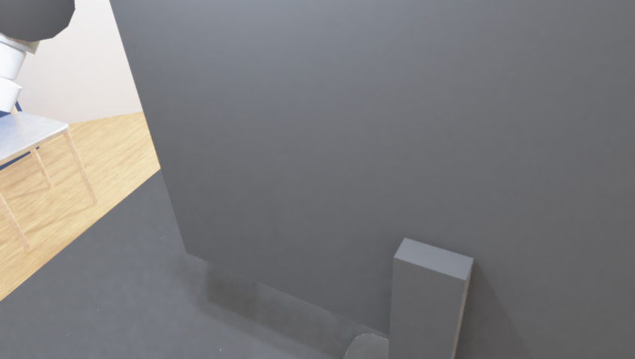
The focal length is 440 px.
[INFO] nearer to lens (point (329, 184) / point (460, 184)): Point (460, 184).
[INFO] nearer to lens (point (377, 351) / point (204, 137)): Point (204, 137).
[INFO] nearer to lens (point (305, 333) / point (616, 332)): Point (616, 332).
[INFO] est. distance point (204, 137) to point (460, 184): 0.240 m.
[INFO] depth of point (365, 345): 0.585 m.
